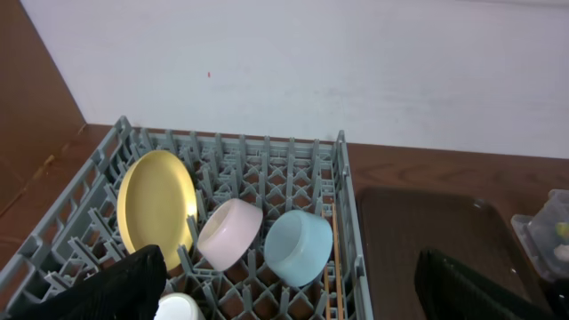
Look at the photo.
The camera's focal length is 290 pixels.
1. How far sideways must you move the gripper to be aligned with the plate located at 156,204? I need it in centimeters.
left: 20.7 cm
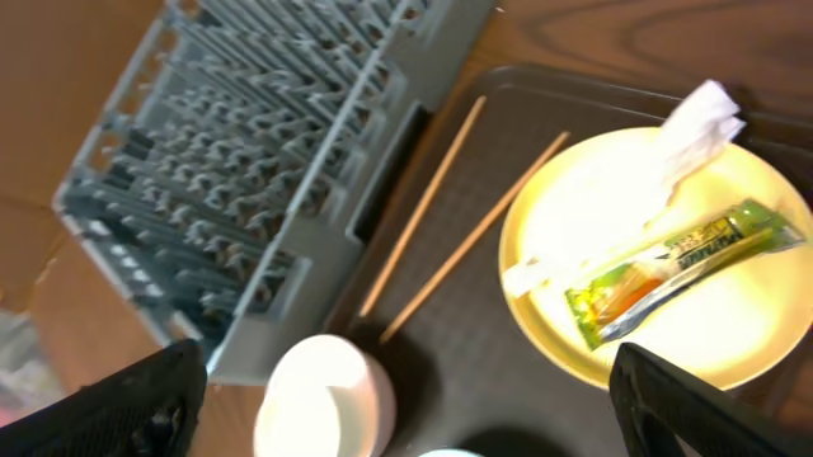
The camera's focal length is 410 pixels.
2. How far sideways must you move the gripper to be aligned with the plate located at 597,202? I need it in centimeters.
right: 13.9 cm
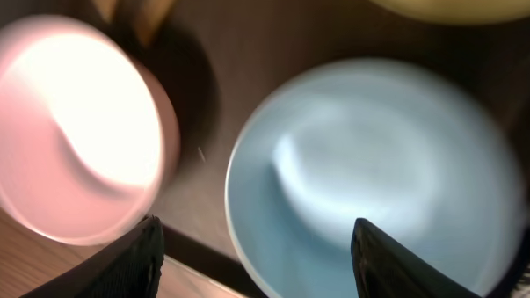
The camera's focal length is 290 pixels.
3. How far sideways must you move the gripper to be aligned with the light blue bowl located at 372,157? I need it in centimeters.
right: 7.3 cm
